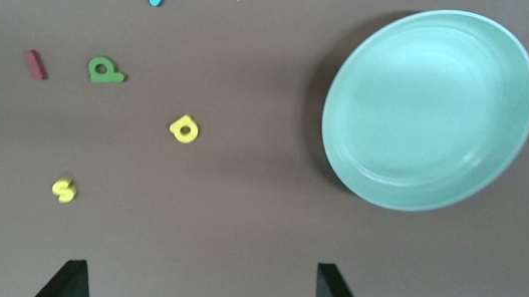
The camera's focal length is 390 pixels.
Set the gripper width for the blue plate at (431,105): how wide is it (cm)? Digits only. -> 19.7
